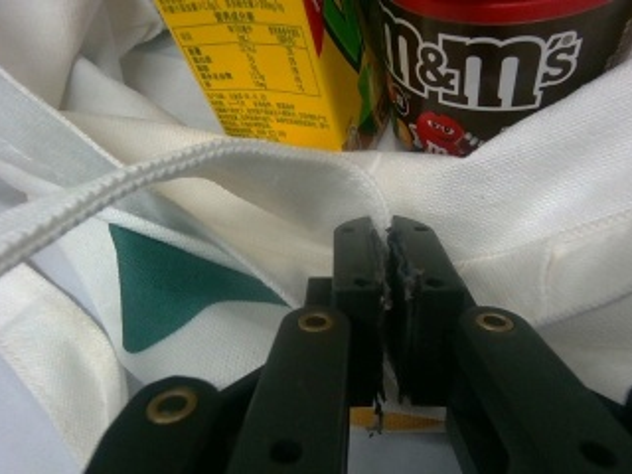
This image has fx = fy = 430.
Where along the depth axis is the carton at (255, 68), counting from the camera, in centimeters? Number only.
11.1
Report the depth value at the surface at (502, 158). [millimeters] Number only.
109
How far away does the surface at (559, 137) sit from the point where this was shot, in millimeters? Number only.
102
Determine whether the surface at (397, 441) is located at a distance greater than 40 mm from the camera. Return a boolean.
True
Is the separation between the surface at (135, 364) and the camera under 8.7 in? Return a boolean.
True
